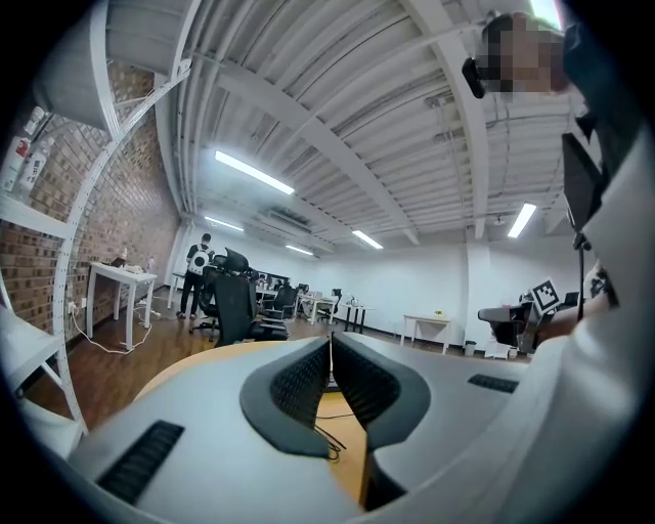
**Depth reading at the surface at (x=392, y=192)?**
~2.51 m.

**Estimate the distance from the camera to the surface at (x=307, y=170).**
~2.31 m.

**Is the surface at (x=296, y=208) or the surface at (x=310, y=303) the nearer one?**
The surface at (x=296, y=208).

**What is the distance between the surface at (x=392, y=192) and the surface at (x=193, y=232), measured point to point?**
~5.04 m.

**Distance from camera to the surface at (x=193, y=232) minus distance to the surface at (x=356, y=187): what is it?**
~0.95 m.

